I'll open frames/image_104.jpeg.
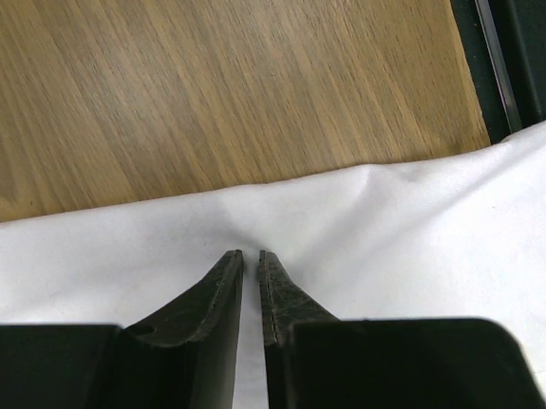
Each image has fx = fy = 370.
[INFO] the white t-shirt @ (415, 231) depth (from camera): 152 millimetres
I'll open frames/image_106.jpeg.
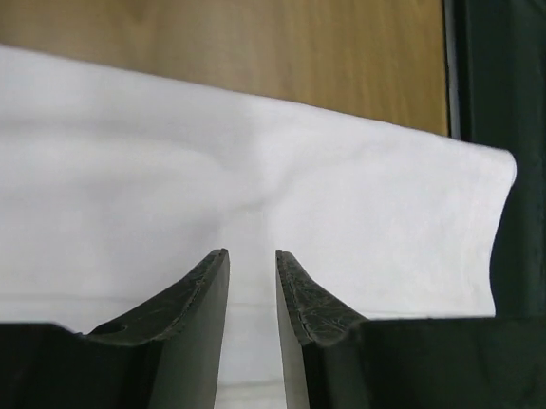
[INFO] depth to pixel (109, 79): 180 millimetres
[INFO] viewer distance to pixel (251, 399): 208 millimetres
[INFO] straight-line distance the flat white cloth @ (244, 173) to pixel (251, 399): 130 millimetres
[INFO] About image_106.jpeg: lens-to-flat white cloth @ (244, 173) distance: 205 millimetres
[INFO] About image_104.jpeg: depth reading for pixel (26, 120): 134 millimetres
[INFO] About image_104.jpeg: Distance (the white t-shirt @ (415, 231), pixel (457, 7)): 87 millimetres
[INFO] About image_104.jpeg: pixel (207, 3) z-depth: 135 millimetres
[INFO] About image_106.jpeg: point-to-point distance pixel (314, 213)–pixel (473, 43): 164 millimetres
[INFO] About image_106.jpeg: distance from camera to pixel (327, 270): 223 millimetres
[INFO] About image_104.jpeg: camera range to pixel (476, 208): 153 millimetres
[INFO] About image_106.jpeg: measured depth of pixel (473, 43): 256 millimetres
